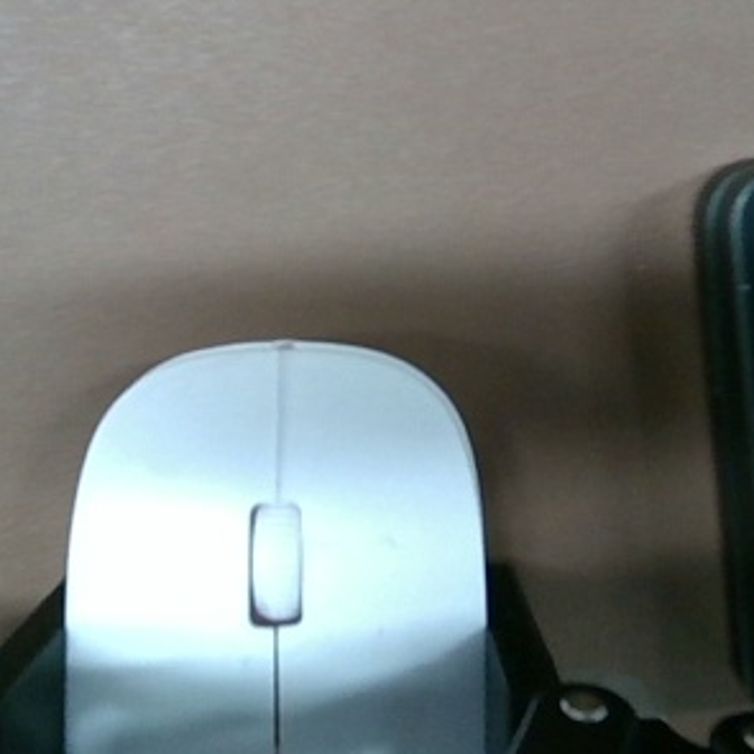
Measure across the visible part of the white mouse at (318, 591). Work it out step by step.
Actual size: about 5.5 cm
Opposite edges: (67, 591), (484, 591)
Size in the image = 484 - 67 = 417 px
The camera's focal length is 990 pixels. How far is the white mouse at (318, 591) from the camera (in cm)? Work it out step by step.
Distance = focal length * actual size / size in the image = 990 * 5.5 / 417 = 13.1 cm
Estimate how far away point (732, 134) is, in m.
0.154
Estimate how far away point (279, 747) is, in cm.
12.6
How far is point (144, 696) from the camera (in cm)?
12.6
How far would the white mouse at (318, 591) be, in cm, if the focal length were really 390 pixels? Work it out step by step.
Distance = focal length * actual size / size in the image = 390 * 5.5 / 417 = 5.1 cm
